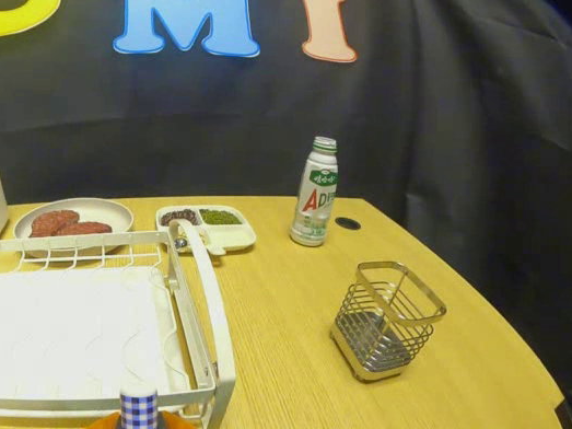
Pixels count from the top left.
1. Quick check: how far is the dish rack located at (7, 339) from pixel (254, 15)?
1. 147.4 centimetres
2. 94.1 centimetres
3. 230.8 centimetres
2. 94.1 centimetres
2. camera to the dish rack located at (7, 339) distance pls
1. 14.6 centimetres
2. 46.9 centimetres
3. 26.2 centimetres
4. 84.1 centimetres
3. 26.2 centimetres
3. Which is closer to where the photo was taken from, pixel (37, 294) or pixel (66, 26)?
1. pixel (37, 294)
2. pixel (66, 26)
1. pixel (37, 294)
4. How far away from the viewer does pixel (217, 109) sit?
1. 149.5 centimetres
2. 82.6 centimetres
3. 45.7 centimetres
2. 82.6 centimetres
5. Tell me the distance between the camera and pixel (161, 335).
1. 65.2 centimetres
2. 33.0 centimetres
2. 33.0 centimetres
6. How far back is pixel (409, 126) relative to pixel (203, 148), as seen by the camera?
1. 23.0 centimetres
2. 95.2 centimetres
3. 46.8 centimetres
4. 11.3 centimetres
1. 23.0 centimetres
7. From the camera, how far is pixel (254, 15)?
1. 79.5 centimetres
2. 36.5 centimetres
1. 79.5 centimetres
8. Let me check the distance from pixel (409, 126) to pixel (37, 294).
1. 110.1 centimetres
2. 66.3 centimetres
1. 110.1 centimetres
